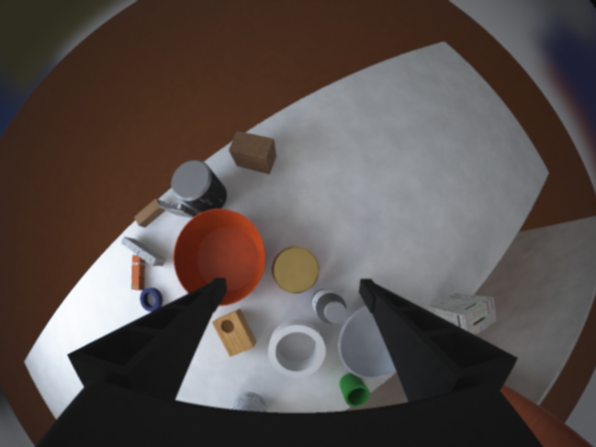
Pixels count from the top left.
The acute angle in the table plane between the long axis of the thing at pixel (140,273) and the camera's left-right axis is 89 deg.
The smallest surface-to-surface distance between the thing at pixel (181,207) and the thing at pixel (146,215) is 2.7 centimetres.
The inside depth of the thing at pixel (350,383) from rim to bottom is 5.4 centimetres.
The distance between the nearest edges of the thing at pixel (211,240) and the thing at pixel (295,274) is 1.4 centimetres.
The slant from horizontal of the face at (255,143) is 0 deg.
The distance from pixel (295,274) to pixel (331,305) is 11.1 centimetres.
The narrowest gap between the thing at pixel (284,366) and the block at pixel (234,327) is 2.6 centimetres.
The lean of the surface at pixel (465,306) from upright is 0 deg.
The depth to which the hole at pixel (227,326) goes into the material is 1.4 centimetres.
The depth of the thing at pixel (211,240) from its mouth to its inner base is 6.5 centimetres.
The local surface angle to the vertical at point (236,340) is 90 deg.
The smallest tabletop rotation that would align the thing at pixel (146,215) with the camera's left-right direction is 35 deg.
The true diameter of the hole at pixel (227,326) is 2.5 centimetres.
